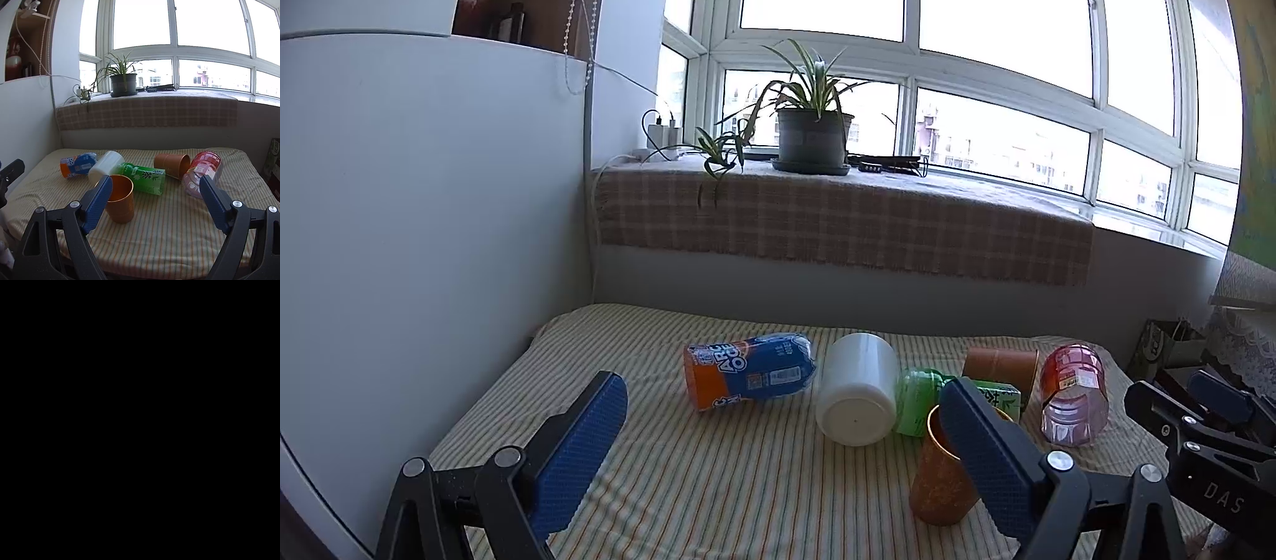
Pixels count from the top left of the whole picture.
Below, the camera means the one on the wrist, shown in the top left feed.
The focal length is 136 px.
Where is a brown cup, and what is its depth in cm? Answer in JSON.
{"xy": [172, 164], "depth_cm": 32.7}
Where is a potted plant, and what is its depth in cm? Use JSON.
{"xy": [123, 82], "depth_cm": 60.3}
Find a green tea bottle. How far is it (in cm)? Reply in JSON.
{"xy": [144, 178], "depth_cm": 28.4}
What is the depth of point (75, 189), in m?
0.309
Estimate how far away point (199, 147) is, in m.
0.599
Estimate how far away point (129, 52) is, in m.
1.076
